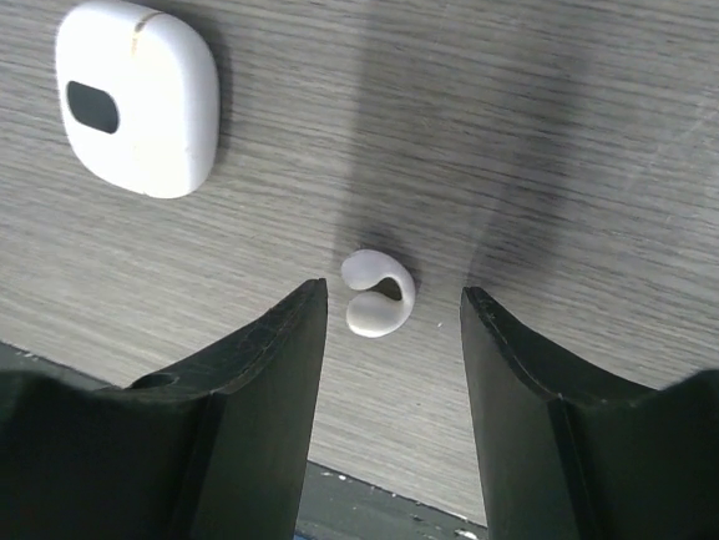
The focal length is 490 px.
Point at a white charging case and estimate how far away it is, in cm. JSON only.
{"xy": [137, 77], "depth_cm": 12.6}
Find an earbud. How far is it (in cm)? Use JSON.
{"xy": [375, 316], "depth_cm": 15.3}
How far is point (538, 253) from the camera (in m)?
0.140
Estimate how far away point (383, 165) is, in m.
0.142
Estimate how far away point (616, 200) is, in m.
0.127
